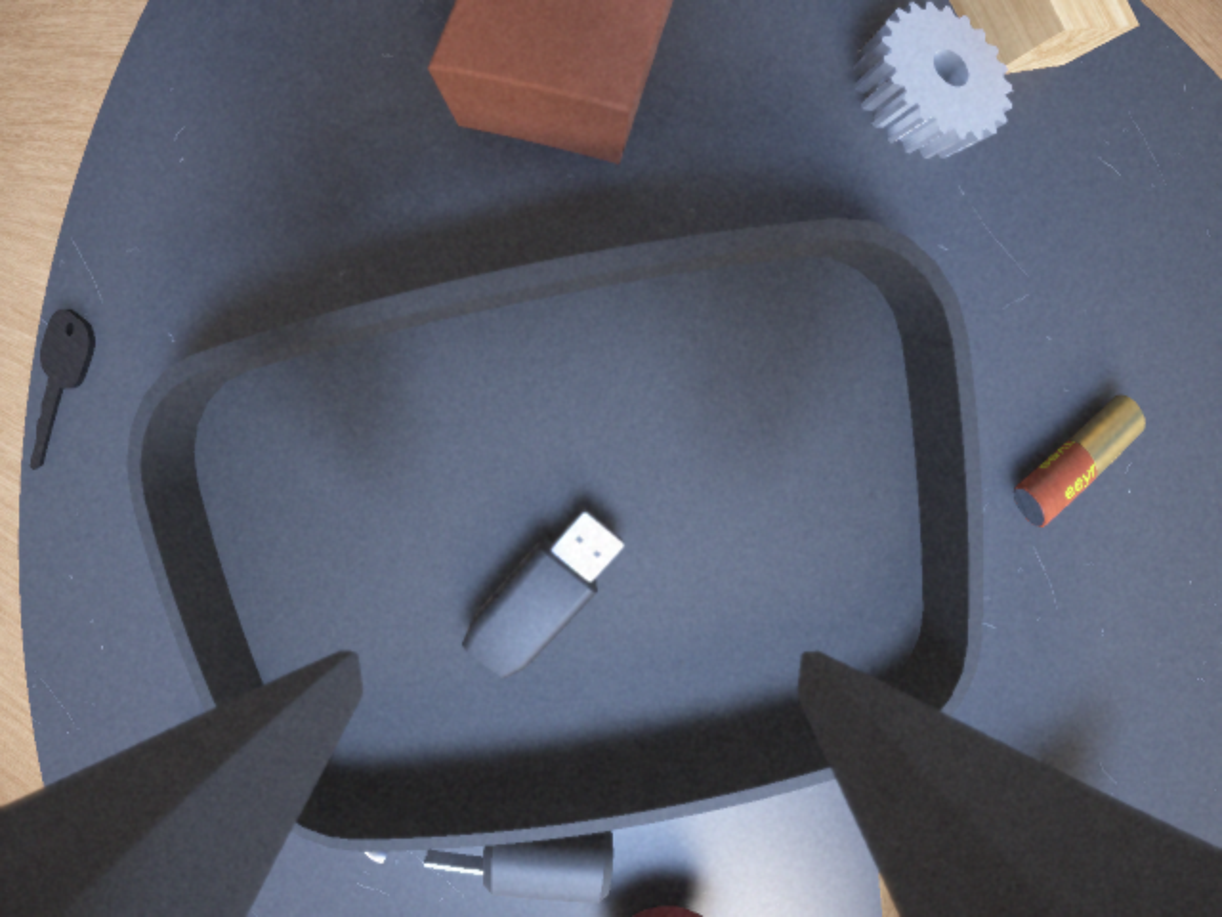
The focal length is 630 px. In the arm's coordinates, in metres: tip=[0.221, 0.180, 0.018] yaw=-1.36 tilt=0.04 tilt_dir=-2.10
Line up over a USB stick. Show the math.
USB stick: at (541, 597)
Spot straight below the gripper: (578, 590)
Gap right in the image ≈ -0.008 m
Gap up in the image ≈ -0.001 m
Image right, in the arm's axes = (cos(yaw), sin(yaw)) = (cos(-1.36), sin(-1.36)) = (0.209, -0.978)
Image up, in the arm's axes = (-sin(yaw), cos(yaw)) = (0.978, 0.209)
Move = gap right * image right + gap up * image up = -0.008 * (0.209, -0.978) + (-0.001) * (0.978, 0.209) = (-0.003, 0.008) m
Goal = tip + move = (0.221, 0.180) + (-0.003, 0.008) = (0.218, 0.188) m
Length of the move = sqrt((-0.003)^2 + 0.008^2) = 0.009 m
Lined up before the move (within 0.02 m)? 0.009 < 0.02, so yes
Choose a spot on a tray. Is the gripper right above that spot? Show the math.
Tray: at (524, 417)
Spot straight below the gripper: (578, 590)
Gap right in the image ≈ -0.012 m
Gap up in the image ≈ 0.038 m
Image right, in the arm's axes = (cos(yaw), sin(yaw)) = (cos(-1.36), sin(-1.36)) = (0.209, -0.978)
Image up, in the arm's axes = (-sin(yaw), cos(yaw)) = (0.978, 0.209)
Move = gap right * image right + gap up * image up = -0.012 * (0.209, -0.978) + 0.038 * (0.978, 0.209) = (0.035, 0.020) m
Goal = tip + move = (0.221, 0.180) + (0.035, 0.020) = (0.256, 0.200) m
Length of the move = sqrt(0.035^2 + 0.020^2) = 0.040 m
Lined up (within 0.02 m)? 0.040 >= 0.02, so no
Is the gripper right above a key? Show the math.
Key: at (62, 369)
Spot straight below the gripper: (578, 590)
Gap right in the image ≈ -0.155 m
Gap up in the image ≈ 0.057 m
Image right, in the arm's axes = (cos(yaw), sin(yaw)) = (cos(-1.36), sin(-1.36)) = (0.209, -0.978)
Image up, in the arm's axes = (-sin(yaw), cos(yaw)) = (0.978, 0.209)
Move = gap right * image right + gap up * image up = -0.155 * (0.209, -0.978) + 0.057 * (0.978, 0.209) = (0.023, 0.164) m
Goal = tip + move = (0.221, 0.180) + (0.023, 0.164) = (0.244, 0.344) m
Length of the move = sqrt(0.023^2 + 0.164^2) = 0.166 m
Lined up (within 0.02 m)? 0.166 >= 0.02, so no
